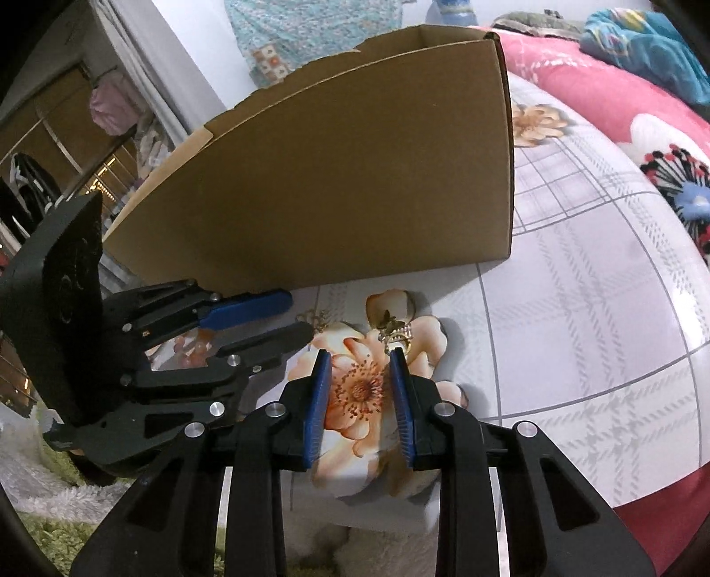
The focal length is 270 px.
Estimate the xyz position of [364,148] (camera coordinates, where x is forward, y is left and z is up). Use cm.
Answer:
(9.3, 0.0, 5.5)

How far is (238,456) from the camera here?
57mm

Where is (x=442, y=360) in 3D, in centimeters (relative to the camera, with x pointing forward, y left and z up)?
(13.1, -4.0, -3.4)

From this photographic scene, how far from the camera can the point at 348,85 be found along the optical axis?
0.230ft

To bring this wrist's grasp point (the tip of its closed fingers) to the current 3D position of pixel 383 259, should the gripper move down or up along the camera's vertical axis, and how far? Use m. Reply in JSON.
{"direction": "up", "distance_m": 0.057}

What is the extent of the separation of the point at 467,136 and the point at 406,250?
0.244 feet

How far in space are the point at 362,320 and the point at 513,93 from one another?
1.101 feet

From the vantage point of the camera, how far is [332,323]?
0.168 metres

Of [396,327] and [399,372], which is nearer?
[399,372]

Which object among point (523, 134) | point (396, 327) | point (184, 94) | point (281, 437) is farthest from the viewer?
point (184, 94)

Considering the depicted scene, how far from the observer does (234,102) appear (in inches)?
54.03

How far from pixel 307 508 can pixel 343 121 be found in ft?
0.602

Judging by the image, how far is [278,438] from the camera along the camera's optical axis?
69 millimetres

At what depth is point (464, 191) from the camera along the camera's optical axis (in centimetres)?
10.8

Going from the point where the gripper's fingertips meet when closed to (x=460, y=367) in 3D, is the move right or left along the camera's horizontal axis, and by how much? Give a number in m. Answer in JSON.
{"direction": "right", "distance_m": 0.047}

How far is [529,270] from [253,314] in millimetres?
168

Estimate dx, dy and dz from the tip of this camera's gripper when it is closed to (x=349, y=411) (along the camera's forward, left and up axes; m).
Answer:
(0.002, 0.009, -0.024)

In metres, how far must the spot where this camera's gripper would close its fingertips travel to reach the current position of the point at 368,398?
0.017

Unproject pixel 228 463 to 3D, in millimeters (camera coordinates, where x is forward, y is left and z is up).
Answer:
(62, 40, -50)

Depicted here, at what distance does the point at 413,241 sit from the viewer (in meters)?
0.142

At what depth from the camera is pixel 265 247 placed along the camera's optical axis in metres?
0.153

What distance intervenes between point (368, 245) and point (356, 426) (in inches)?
3.76

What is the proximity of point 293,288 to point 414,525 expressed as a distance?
169mm

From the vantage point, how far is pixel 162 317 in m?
0.121

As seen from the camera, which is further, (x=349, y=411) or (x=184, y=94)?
(x=184, y=94)

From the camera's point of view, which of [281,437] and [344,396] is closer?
[281,437]

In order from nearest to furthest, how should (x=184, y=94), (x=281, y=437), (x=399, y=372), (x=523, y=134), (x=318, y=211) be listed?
(x=281, y=437), (x=399, y=372), (x=318, y=211), (x=523, y=134), (x=184, y=94)
